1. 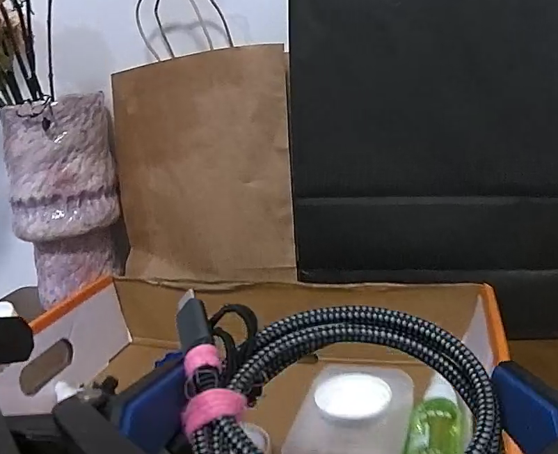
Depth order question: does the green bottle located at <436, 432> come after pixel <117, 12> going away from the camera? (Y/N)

N

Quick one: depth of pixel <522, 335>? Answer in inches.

16.2 inches

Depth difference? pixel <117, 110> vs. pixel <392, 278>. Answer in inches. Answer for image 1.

4.7 inches

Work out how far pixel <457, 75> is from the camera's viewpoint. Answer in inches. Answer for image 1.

15.1 inches

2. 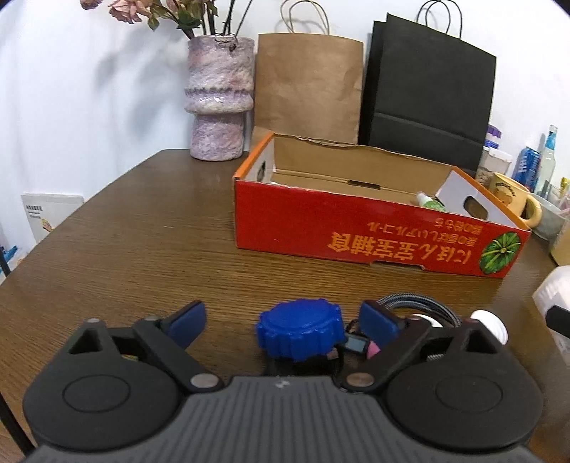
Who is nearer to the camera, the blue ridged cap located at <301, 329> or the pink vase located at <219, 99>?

the blue ridged cap

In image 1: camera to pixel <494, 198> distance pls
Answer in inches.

15.6 inches

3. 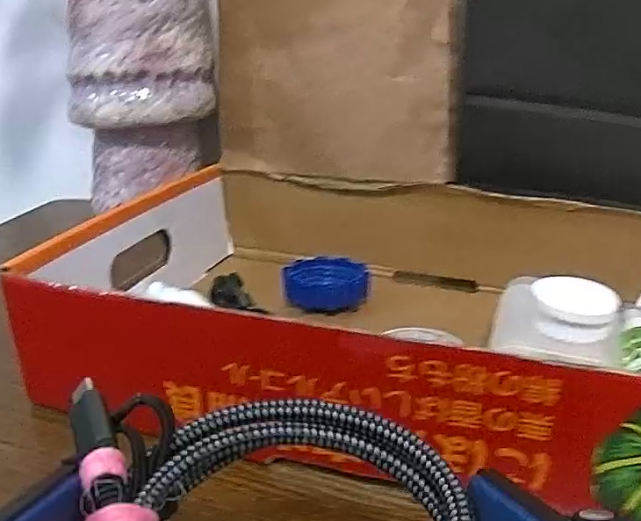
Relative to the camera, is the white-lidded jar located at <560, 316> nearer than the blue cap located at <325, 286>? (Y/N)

Y

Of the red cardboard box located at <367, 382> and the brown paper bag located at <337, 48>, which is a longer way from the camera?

the brown paper bag

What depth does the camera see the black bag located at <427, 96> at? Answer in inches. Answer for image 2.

15.1 inches

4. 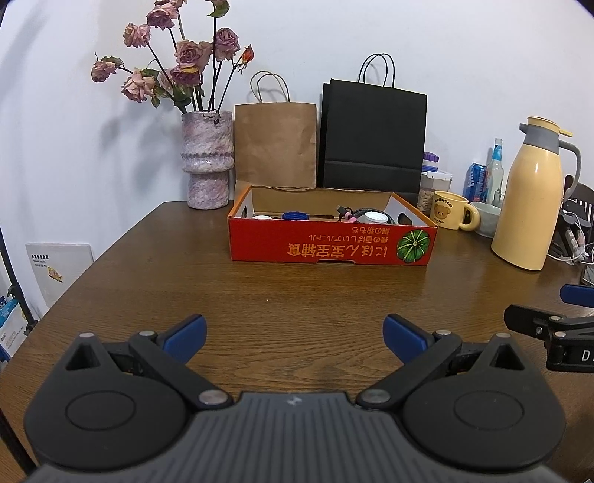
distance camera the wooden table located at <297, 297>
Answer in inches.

13.7 inches

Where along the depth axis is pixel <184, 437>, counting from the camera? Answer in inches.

1.7 inches

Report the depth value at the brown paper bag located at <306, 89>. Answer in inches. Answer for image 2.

17.5 inches

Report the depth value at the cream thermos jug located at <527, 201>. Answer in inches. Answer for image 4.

15.7 inches

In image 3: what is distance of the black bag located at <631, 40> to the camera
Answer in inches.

15.9 inches

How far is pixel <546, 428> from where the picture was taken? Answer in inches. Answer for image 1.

3.8 inches

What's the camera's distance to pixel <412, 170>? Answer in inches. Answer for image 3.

20.4 inches

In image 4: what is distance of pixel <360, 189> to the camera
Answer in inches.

26.0 inches

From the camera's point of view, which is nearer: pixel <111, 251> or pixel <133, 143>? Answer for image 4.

pixel <111, 251>

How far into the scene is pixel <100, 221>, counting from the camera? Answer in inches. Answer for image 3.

13.6 inches

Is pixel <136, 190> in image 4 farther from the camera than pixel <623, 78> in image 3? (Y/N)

Y

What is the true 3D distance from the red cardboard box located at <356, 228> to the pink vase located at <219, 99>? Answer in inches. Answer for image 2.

13.4 inches

